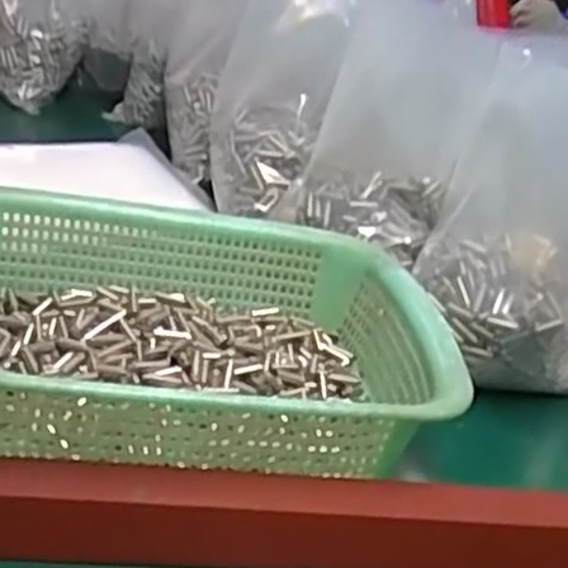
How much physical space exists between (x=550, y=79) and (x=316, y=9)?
28.6 centimetres

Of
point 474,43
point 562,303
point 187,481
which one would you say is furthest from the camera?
point 474,43

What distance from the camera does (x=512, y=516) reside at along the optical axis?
1.283 ft

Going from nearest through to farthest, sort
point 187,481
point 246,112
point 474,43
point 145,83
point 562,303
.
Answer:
1. point 187,481
2. point 562,303
3. point 474,43
4. point 246,112
5. point 145,83

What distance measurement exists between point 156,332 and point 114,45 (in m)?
0.524

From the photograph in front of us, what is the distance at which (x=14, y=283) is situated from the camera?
0.536 metres

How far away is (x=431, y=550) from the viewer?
0.389 m

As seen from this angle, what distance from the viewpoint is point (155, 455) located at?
385 mm

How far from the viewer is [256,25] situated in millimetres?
717

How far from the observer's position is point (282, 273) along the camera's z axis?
22.31 inches

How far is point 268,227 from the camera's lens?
56.1 centimetres

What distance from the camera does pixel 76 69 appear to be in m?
0.940

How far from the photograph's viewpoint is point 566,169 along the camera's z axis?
20.95 inches

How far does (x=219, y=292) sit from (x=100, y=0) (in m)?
0.461

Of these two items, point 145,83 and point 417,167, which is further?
point 145,83

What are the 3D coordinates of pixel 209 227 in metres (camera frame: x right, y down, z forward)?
(-0.049, -0.036, 0.549)

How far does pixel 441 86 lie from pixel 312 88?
16.1 cm

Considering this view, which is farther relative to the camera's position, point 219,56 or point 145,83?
point 145,83

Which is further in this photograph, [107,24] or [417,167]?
[107,24]

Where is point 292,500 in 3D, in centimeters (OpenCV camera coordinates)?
(0.4, 9.8, 37.1)

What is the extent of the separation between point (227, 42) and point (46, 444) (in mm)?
490

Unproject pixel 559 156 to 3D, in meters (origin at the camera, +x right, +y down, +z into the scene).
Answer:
(0.173, -0.080, 0.526)

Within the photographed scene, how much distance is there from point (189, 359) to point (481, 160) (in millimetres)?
228
